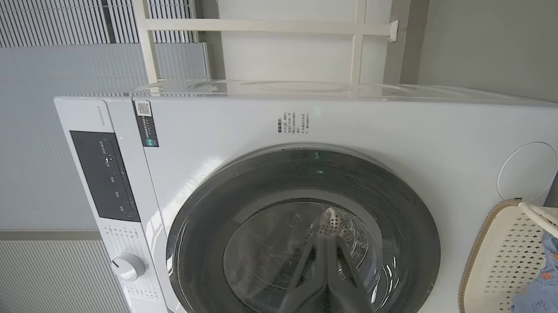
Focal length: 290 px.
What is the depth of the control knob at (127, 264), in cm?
54.0
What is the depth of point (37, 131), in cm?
120.0
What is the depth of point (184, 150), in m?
0.423
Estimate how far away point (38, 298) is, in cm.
161.4
